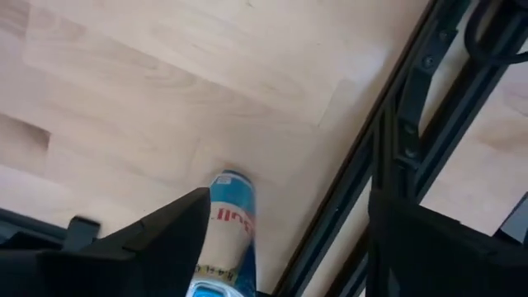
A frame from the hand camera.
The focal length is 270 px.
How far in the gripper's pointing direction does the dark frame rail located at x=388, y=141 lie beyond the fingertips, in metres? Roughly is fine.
about 0.08 m
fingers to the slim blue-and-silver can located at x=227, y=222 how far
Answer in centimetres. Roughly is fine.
about 7 cm
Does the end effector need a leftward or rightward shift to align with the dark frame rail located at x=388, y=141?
right
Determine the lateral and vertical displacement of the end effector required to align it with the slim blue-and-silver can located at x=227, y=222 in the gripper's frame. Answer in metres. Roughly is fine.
left by 0.03 m, down by 0.04 m
